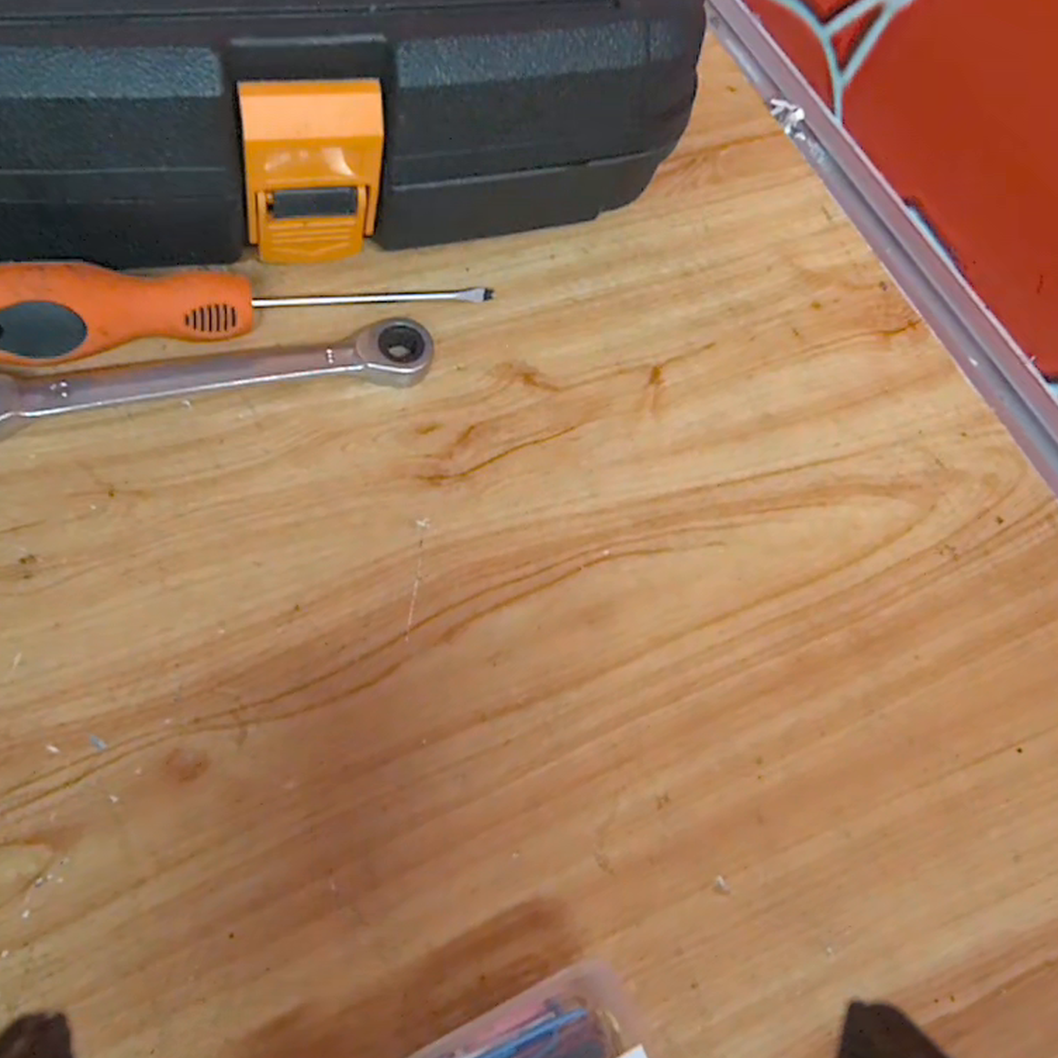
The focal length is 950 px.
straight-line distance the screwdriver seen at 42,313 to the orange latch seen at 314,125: 3 inches
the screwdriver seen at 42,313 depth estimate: 10 inches
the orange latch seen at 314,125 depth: 10 inches
